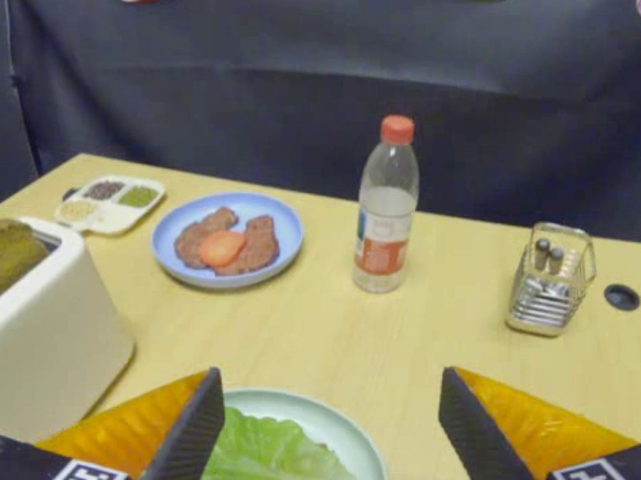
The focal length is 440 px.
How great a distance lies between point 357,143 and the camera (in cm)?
78.6

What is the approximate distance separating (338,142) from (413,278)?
0.365 meters

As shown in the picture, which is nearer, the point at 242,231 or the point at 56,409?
the point at 56,409

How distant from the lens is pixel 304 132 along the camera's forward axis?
0.799 meters

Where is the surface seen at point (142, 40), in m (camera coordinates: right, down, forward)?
(-0.369, -0.450, 0.745)

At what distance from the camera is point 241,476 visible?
0.294 meters

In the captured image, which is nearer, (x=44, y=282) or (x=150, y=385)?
(x=44, y=282)

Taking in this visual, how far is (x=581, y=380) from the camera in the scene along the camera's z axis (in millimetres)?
389

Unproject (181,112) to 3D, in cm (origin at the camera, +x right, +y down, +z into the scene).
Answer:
(-28.7, -29.1, 82.7)

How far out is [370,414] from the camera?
382mm

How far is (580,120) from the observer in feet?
2.102

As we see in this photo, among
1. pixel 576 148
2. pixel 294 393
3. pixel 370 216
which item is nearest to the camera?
pixel 294 393

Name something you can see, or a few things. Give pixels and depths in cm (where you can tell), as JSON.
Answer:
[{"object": "small compartment dish", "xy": [109, 203], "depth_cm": 66.7}, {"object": "wooden table", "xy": [406, 341], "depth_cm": 46.4}, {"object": "pale green plate", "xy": [358, 450], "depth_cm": 32.8}, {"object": "red cap", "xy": [398, 129], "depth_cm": 41.8}, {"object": "white toaster", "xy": [18, 341], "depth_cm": 27.0}, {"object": "wire basket", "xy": [550, 279]}]

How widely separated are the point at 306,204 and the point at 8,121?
0.802 meters

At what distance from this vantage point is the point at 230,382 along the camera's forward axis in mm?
410

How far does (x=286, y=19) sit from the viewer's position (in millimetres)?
684

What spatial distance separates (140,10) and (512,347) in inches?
36.00

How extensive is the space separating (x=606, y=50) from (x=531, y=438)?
2.423 feet
